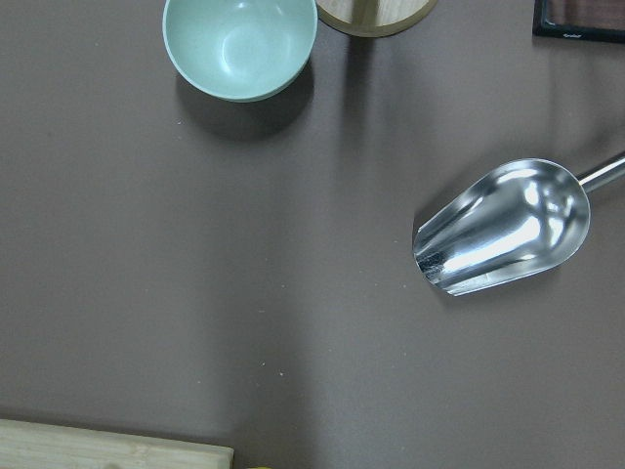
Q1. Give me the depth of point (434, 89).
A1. 43.4 cm

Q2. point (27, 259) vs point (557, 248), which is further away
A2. point (27, 259)

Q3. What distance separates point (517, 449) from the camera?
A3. 41.5 cm

